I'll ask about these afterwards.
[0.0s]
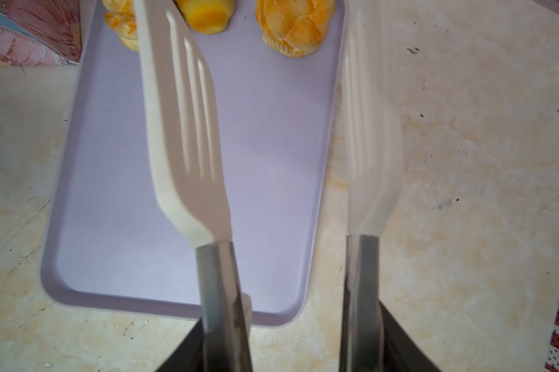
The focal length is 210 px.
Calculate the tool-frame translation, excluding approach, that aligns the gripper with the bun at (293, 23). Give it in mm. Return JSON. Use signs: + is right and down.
{"right_mm": 4, "down_mm": -120}

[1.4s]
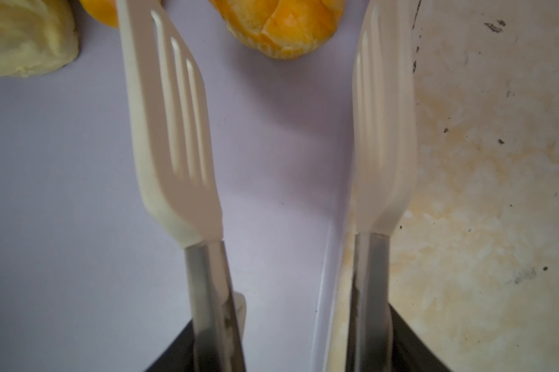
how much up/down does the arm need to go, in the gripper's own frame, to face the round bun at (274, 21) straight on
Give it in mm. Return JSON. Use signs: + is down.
{"down_mm": -105}

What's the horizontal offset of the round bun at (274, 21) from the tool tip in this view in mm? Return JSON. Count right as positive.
{"right_mm": -8}

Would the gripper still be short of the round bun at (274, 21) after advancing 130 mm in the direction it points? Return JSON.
{"result": false}

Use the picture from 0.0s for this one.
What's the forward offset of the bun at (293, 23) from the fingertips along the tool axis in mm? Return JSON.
{"result_mm": 196}

